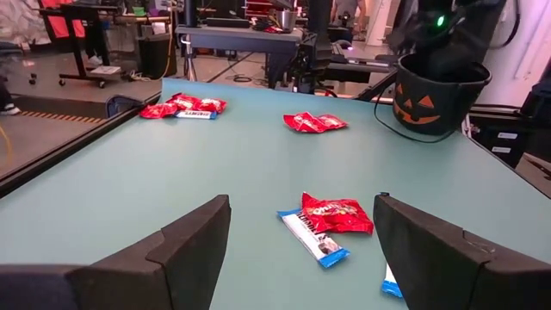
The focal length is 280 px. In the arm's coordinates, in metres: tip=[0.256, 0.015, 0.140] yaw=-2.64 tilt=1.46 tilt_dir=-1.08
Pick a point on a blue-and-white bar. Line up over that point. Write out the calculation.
Blue-and-white bar: at (312, 238)
Where the gripper would land: below the image
Gap right in the image ~ 0.037 m
Gap up in the image ~ 0.140 m
Image right, in the arm's axes = (cos(yaw), sin(yaw)) = (cos(-2.64), sin(-2.64)) = (-0.877, -0.481)
Image up, in the arm's axes = (-sin(yaw), cos(yaw)) = (0.481, -0.877)
Move = gap right * image right + gap up * image up = 0.037 * (-0.877, -0.481) + 0.140 * (0.481, -0.877) = (0.035, -0.141) m
Goal = tip + move = (0.256, 0.015) + (0.035, -0.141) = (0.291, -0.126) m
Length of the move = sqrt(0.035**2 + (-0.141)**2) = 0.145 m
Already lined up (within 0.02 m)? 0.145 >= 0.02, so no
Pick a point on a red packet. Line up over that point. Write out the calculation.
Red packet: at (336, 213)
Where the gripper would land: below the image
Gap right in the image ~ 0.068 m
Gap up in the image ~ 0.177 m
Image right, in the arm's axes = (cos(yaw), sin(yaw)) = (cos(-2.64), sin(-2.64)) = (-0.877, -0.481)
Image up, in the arm's axes = (-sin(yaw), cos(yaw)) = (0.481, -0.877)
Move = gap right * image right + gap up * image up = 0.068 * (-0.877, -0.481) + 0.177 * (0.481, -0.877) = (0.026, -0.188) m
Goal = tip + move = (0.256, 0.015) + (0.026, -0.188) = (0.282, -0.173) m
Length of the move = sqrt(0.026**2 + (-0.188)**2) = 0.190 m
Already lined up (within 0.02 m)? 0.190 >= 0.02, so no
